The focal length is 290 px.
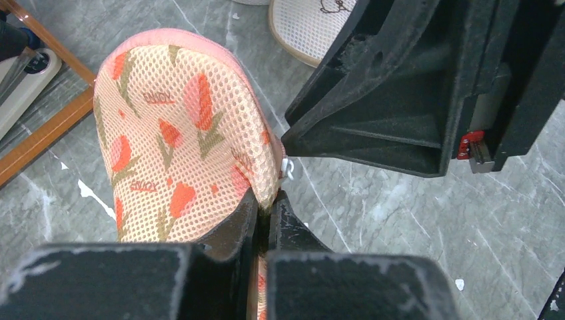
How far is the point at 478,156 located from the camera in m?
0.114

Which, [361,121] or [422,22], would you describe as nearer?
[422,22]

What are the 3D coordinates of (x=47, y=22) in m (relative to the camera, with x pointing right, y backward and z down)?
(-0.286, -0.347, -0.170)

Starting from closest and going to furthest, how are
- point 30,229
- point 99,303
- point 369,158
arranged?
point 99,303
point 369,158
point 30,229

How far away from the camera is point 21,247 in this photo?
0.277 m

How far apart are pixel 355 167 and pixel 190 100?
21.2 cm

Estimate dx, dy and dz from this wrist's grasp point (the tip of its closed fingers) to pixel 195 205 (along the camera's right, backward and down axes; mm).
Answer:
(-44, -17, 8)

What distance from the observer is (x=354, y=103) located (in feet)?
0.394

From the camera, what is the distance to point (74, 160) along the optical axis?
0.990ft

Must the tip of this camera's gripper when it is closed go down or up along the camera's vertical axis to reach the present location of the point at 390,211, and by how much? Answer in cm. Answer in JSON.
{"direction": "down", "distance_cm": 3.4}

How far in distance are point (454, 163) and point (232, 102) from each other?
0.926 ft

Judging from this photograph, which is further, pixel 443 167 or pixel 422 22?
pixel 443 167

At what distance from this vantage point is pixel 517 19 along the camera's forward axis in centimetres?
8.3

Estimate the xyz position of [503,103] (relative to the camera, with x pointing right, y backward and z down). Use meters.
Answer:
(0.073, -0.094, -0.019)

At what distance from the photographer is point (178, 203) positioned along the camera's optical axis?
0.172 m

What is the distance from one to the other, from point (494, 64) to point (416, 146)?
0.057 meters

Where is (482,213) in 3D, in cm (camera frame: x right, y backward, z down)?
(20.9, -29.6, 5.4)

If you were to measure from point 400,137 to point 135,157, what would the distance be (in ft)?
0.514

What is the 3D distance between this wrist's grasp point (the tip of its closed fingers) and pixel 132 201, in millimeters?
95

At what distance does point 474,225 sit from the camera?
292mm

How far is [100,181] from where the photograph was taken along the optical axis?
297 millimetres

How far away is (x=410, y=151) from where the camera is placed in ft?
0.441

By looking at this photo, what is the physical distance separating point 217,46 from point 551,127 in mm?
388

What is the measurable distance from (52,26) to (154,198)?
0.321m

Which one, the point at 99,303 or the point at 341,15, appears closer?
the point at 99,303

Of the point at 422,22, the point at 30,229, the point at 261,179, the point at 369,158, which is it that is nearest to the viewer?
the point at 422,22

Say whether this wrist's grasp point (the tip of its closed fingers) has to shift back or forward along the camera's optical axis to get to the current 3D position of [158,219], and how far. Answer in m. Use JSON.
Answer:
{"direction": "forward", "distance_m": 0.026}
